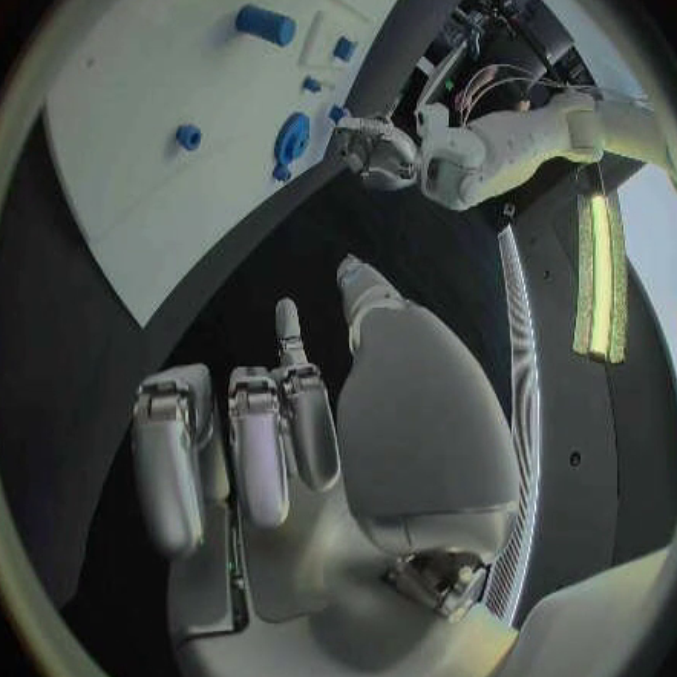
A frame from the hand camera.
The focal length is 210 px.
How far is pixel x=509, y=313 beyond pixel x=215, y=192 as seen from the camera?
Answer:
48.5 inches
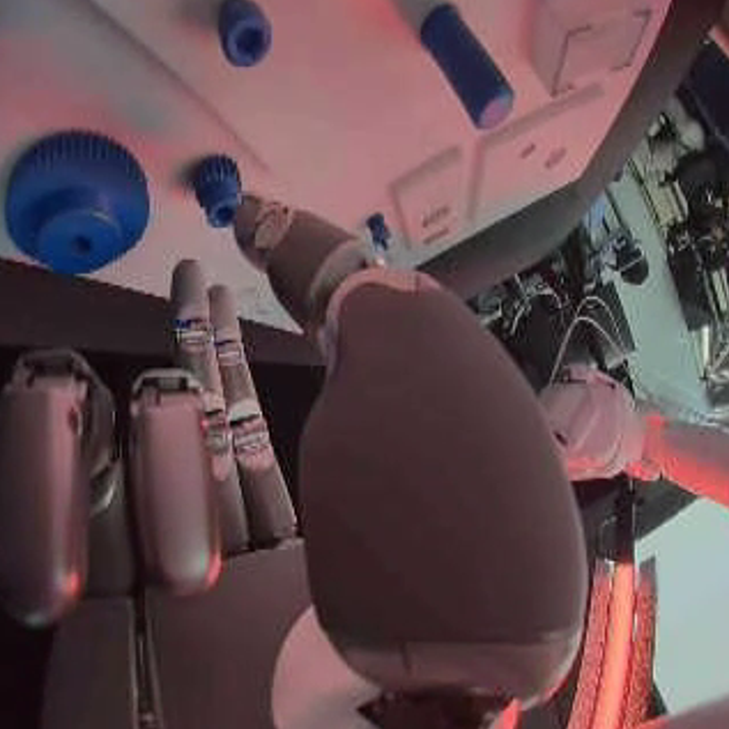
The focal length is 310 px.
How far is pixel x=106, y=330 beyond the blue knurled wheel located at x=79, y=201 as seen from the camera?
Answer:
4.4 inches
